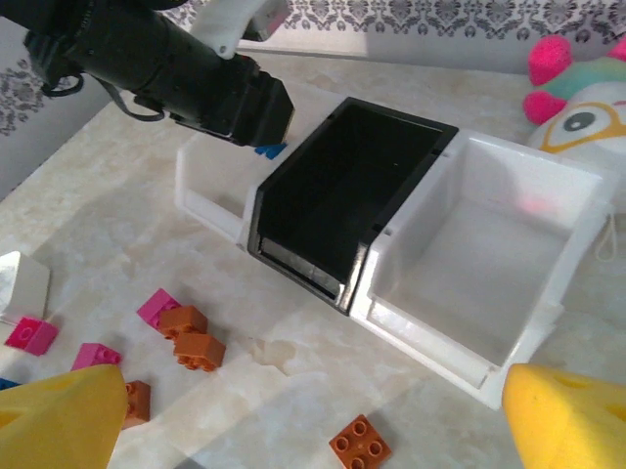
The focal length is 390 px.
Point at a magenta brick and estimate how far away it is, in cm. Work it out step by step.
Pixel: (33, 334)
Opposite edges: (26, 351), (37, 320)
Size in the image = √((37 - 26)² + (351 - 320)²) = 33 px
Physical size ≈ 3.3 cm
Depth = focal length × physical size / size in the image = 390 × 3.3 / 33 = 39.0 cm
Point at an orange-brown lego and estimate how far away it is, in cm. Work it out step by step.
Pixel: (199, 351)
Opposite edges: (174, 349), (223, 354)
Size in the image = √((223 - 174)² + (354 - 349)²) = 49 px
Physical size ≈ 4.1 cm
Depth = focal length × physical size / size in the image = 390 × 4.1 / 49 = 32.6 cm
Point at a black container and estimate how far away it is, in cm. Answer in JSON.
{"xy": [325, 205], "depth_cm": 41.3}
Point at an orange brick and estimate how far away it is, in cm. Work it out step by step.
Pixel: (181, 319)
Opposite edges: (158, 328), (204, 317)
Size in the image = √((204 - 158)² + (328 - 317)²) = 47 px
Physical size ≈ 4.0 cm
Depth = focal length × physical size / size in the image = 390 × 4.0 / 47 = 33.2 cm
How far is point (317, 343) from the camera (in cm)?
33.2
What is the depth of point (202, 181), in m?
0.441
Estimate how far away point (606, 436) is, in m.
0.063
